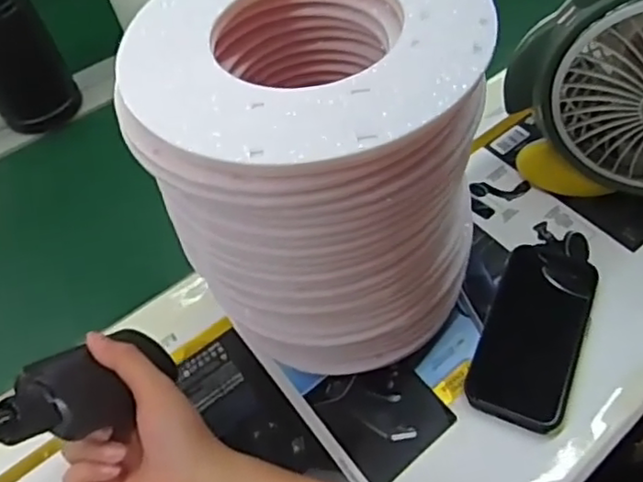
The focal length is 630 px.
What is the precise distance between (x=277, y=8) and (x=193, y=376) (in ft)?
1.025

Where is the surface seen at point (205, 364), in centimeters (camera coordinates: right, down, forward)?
(-9.1, 9.7, 55.0)

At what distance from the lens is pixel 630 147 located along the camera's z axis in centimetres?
54.1

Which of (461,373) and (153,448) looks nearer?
(153,448)

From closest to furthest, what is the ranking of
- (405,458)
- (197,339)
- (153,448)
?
(153,448)
(405,458)
(197,339)

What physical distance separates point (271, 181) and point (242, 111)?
0.121 ft

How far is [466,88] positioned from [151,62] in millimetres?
160

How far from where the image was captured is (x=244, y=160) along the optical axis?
0.278 m

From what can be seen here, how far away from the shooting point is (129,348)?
0.431m

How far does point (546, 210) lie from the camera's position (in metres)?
0.587

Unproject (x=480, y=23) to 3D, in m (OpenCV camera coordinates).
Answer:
(0.083, -0.113, 0.310)

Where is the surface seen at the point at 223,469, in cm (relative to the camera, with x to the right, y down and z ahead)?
(-5.5, 13.3, 40.7)

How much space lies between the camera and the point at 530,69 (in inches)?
20.54

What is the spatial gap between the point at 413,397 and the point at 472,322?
79 millimetres

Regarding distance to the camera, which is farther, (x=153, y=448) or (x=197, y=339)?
(x=197, y=339)

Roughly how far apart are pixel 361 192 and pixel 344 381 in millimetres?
258

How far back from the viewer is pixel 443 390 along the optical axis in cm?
50.2

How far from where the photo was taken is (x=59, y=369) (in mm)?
421

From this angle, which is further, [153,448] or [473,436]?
[473,436]

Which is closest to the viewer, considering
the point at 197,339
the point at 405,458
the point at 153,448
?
the point at 153,448

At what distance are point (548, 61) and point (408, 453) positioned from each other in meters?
0.330

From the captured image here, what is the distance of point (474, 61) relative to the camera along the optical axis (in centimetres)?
29.1

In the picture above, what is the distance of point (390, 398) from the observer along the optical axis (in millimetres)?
507
